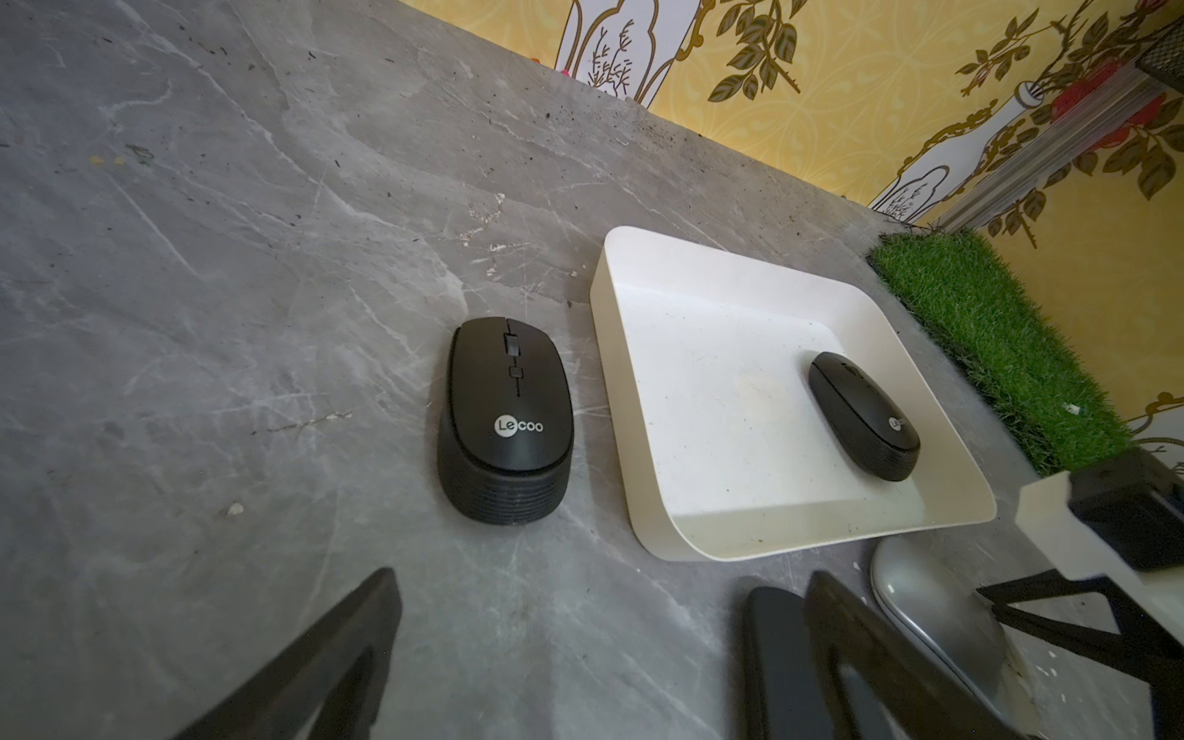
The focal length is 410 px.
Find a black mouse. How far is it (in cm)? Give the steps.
Pixel: (873, 430)
Endpoints: (837, 435), (887, 396)
Size in the image = sqrt((887 - 837)^2 + (435 - 396)^2) = 63 px
Physical size ≈ 4.6 cm
Distance = focal length * physical size / size in the image = 410 * 4.6 / 63 = 29.9 cm
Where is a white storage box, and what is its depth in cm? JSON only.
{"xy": [717, 325], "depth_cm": 32.2}
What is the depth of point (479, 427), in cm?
16.8
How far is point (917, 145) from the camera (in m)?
0.631
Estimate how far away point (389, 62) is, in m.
0.322
